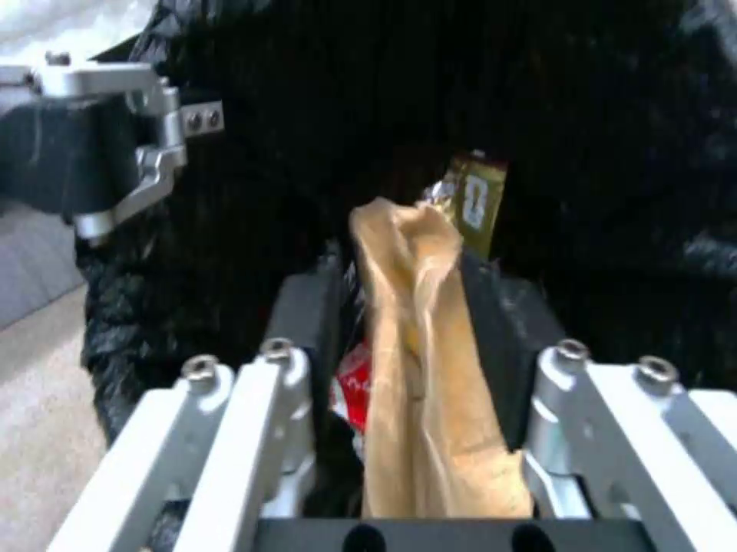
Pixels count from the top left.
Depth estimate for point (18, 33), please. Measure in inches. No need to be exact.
18 in

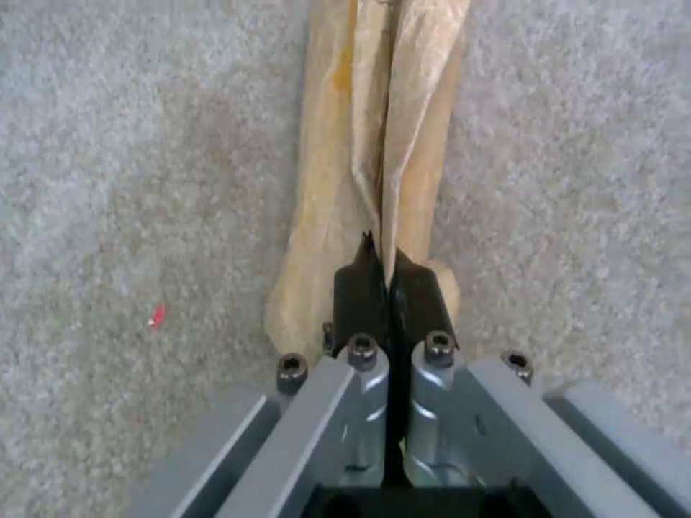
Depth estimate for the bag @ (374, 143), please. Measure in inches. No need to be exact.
5 in

